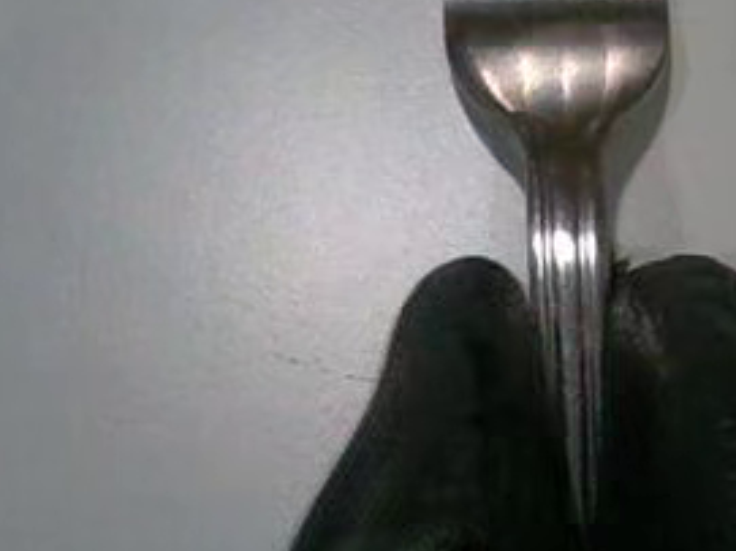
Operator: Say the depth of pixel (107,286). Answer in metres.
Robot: 0.121 m
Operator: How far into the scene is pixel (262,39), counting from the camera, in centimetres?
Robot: 12.2 cm
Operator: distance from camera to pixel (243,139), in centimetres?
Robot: 12.1 cm
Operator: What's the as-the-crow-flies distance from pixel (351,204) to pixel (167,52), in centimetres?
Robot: 2.7 cm
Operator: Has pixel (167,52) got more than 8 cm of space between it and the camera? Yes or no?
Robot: yes
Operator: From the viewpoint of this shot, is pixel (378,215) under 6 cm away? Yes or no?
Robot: no
